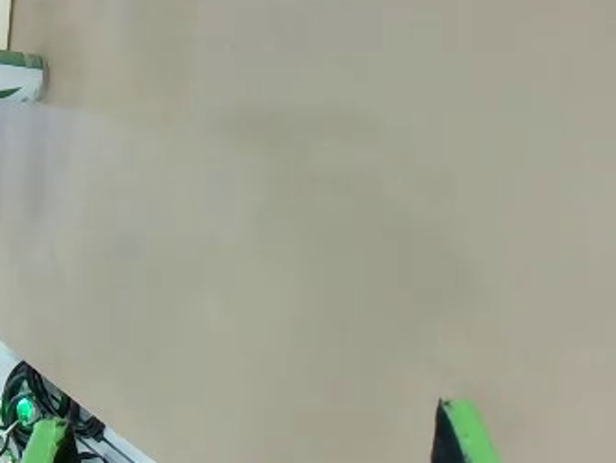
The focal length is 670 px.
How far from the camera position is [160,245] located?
1.591 feet

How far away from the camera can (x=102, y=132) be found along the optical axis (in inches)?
21.38

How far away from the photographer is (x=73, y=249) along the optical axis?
1.898 ft

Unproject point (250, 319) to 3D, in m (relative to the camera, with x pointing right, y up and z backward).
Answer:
(-0.035, -0.054, -0.415)

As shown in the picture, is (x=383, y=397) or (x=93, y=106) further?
(x=93, y=106)

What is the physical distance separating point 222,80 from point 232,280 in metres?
0.13

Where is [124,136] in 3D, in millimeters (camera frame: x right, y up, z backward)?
(-144, 76, -517)

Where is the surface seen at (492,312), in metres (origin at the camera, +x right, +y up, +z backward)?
(0.084, -0.036, -0.296)

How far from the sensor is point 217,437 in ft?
1.43

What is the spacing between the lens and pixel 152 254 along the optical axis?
1.608 feet

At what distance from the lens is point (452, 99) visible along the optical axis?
1.014ft

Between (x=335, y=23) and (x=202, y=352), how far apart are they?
233 mm

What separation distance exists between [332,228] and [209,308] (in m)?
0.12

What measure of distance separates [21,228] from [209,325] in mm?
334

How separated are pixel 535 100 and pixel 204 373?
0.28 metres

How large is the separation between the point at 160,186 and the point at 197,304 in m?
0.10

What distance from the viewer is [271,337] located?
1.320 ft

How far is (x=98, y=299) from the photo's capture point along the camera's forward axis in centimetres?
54.8

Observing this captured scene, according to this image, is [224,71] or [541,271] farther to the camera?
[224,71]

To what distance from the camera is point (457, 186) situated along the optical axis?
309mm

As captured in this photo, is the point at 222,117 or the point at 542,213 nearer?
the point at 542,213
